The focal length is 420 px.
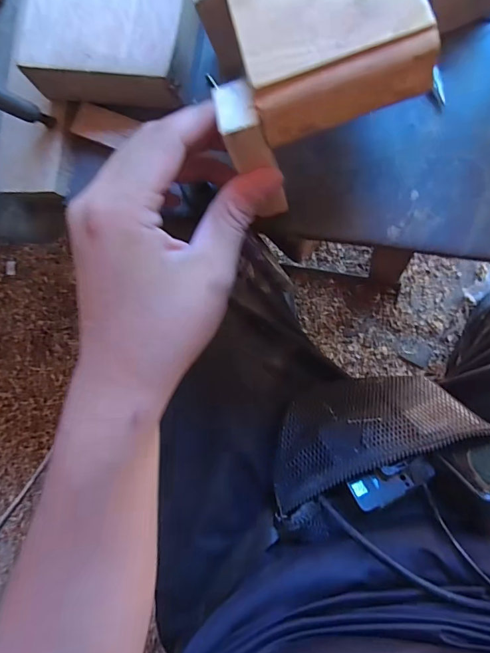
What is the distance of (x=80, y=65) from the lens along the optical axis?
0.766ft

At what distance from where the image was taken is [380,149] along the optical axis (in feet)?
0.750

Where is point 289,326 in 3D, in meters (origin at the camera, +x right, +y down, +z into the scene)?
(0.046, -0.001, 0.425)

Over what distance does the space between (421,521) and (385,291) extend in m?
0.617

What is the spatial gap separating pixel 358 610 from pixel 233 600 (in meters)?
0.096

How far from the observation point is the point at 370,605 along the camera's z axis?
293 millimetres

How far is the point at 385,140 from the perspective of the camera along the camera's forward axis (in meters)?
0.228

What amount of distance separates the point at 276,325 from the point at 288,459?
0.128 metres

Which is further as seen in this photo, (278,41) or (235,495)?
(235,495)

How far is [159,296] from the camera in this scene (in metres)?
0.182

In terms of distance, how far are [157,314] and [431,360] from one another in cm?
82.0

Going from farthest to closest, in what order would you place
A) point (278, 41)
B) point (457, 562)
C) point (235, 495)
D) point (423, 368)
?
point (423, 368) → point (235, 495) → point (457, 562) → point (278, 41)

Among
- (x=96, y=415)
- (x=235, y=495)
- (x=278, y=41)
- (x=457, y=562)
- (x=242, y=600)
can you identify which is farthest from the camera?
(x=235, y=495)

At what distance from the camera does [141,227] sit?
17.4 cm

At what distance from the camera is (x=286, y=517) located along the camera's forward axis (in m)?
0.340

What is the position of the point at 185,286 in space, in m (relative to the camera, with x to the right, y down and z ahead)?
(-0.026, -0.018, 0.187)

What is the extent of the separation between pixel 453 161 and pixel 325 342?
72.9 cm

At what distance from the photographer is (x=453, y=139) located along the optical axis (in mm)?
218

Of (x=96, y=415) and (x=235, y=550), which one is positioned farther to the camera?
(x=235, y=550)

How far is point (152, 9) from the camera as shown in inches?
9.06

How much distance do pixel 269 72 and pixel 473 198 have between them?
0.426 ft

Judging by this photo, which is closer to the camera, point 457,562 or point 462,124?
point 462,124

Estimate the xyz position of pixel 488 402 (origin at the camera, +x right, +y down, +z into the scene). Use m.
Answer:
(0.228, 0.071, 0.382)
